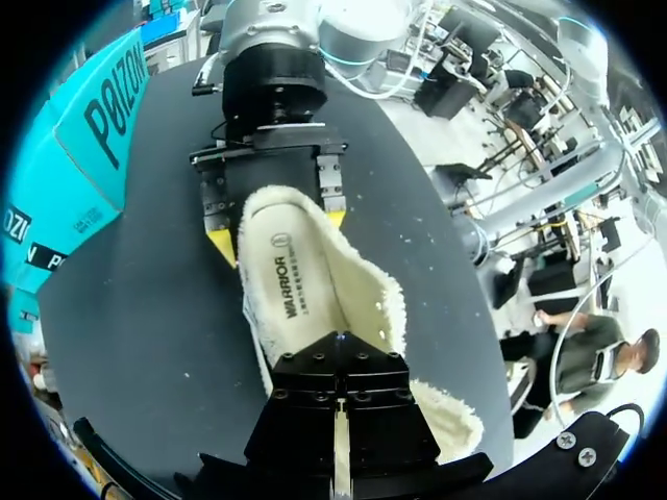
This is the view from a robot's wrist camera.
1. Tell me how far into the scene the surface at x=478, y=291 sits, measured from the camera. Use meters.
The surface at x=478, y=291 sits 0.287 metres from the camera.
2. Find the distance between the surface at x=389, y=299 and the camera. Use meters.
The distance from the camera to the surface at x=389, y=299 is 0.113 metres.
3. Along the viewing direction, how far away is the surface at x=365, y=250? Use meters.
From where the picture was taken, the surface at x=365, y=250 is about 0.237 metres away.
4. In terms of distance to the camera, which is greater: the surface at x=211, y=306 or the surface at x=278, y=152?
Comparing the surface at x=211, y=306 with the surface at x=278, y=152, the object at greater depth is the surface at x=278, y=152.
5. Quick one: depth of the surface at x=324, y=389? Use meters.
The camera sees the surface at x=324, y=389 at a depth of 0.069 metres.
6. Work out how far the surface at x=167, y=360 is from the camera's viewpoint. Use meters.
The depth at the surface at x=167, y=360 is 0.140 metres.
